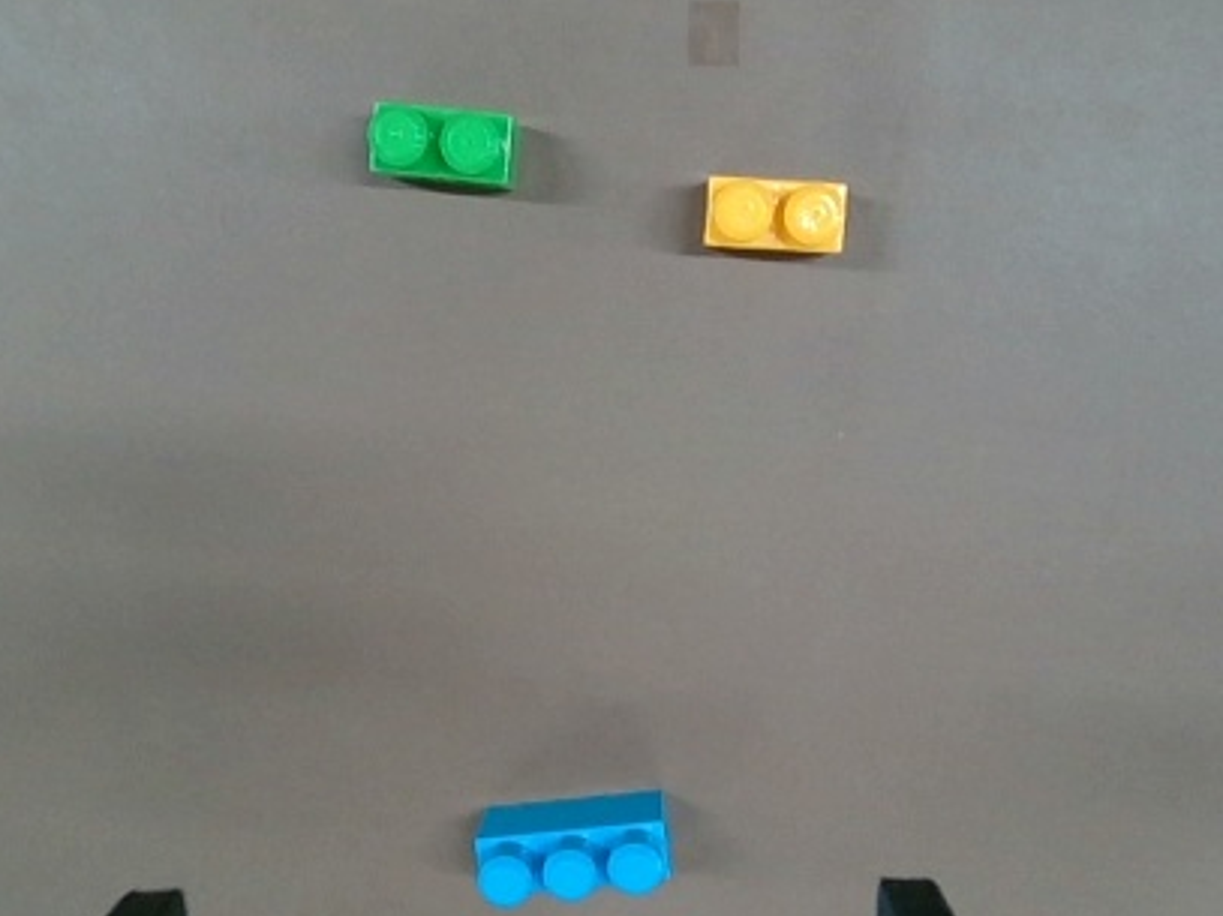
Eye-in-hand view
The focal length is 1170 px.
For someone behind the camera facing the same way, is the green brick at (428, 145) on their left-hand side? Yes.
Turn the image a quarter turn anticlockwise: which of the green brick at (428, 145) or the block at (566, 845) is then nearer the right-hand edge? The block.
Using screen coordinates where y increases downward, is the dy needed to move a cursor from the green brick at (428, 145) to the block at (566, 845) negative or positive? Positive.
